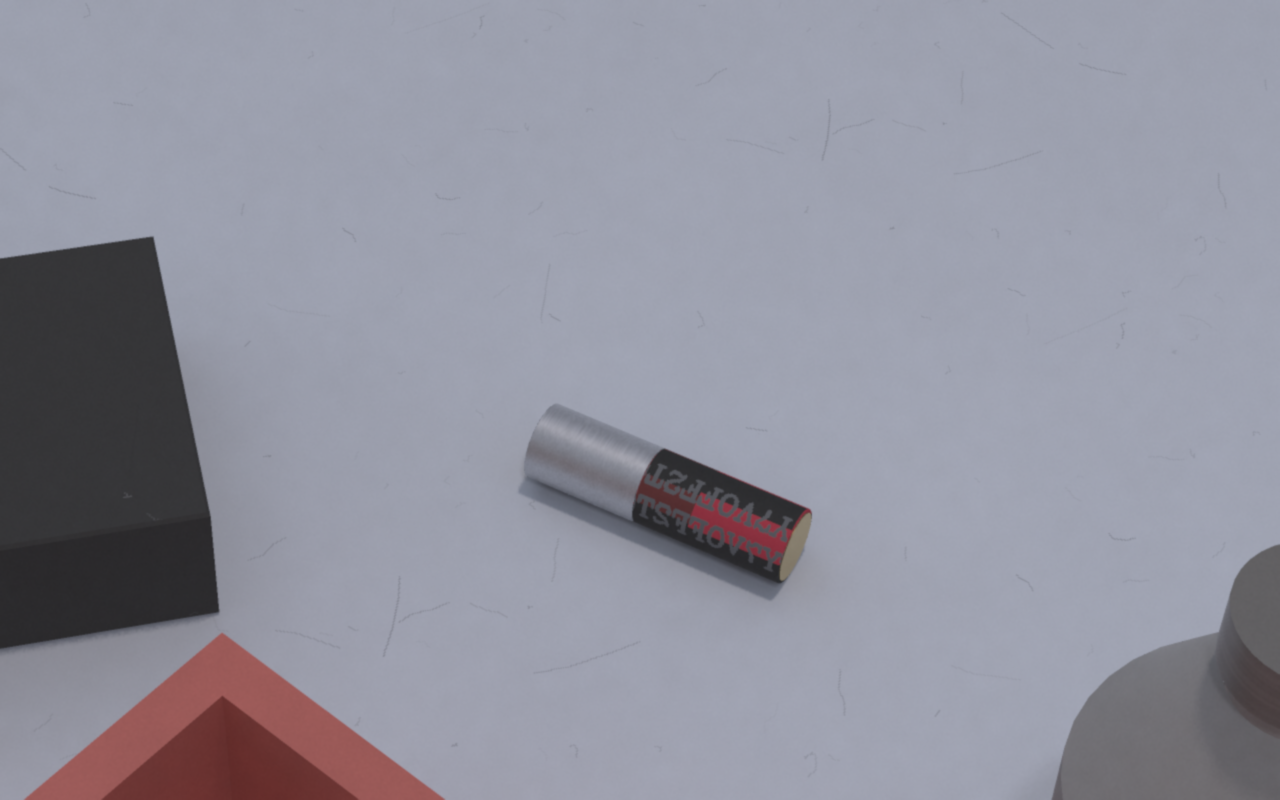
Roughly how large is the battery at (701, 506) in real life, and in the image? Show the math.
Physical size ~ 6.7 cm
Edges: (532, 436), (802, 549)
Apparent size = sqrt((802 - 532)**2 + (549 - 436)**2) = 293 px
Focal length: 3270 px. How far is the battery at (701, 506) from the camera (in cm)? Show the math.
Depth = focal length * physical size / apparent size = 3270 * 6.7 / 293 = 74.8 cm
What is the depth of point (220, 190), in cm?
81.5
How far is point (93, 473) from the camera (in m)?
0.708
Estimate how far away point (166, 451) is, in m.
0.713
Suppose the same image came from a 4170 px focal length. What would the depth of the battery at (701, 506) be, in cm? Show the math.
Depth = focal length * physical size / apparent size = 4170 * 6.7 / 293 = 95.4 cm
